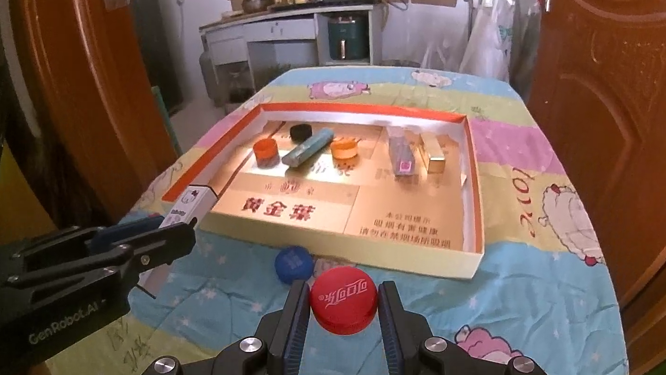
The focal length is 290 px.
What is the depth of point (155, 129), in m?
0.33
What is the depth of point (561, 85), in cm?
63.4
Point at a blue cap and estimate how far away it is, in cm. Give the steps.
Pixel: (294, 264)
Edges: (274, 268), (314, 260)
Apparent size = sqrt((314 - 274)**2 + (268 - 260)**2) = 41 px
Real size ~ 3.1 cm
Depth = focal length * real size / apparent size = 290 * 3.1 / 41 = 21.9 cm
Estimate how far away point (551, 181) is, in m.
0.29
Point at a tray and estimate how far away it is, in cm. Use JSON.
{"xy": [475, 192], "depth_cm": 23.9}
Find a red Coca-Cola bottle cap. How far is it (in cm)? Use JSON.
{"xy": [343, 299], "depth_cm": 11.8}
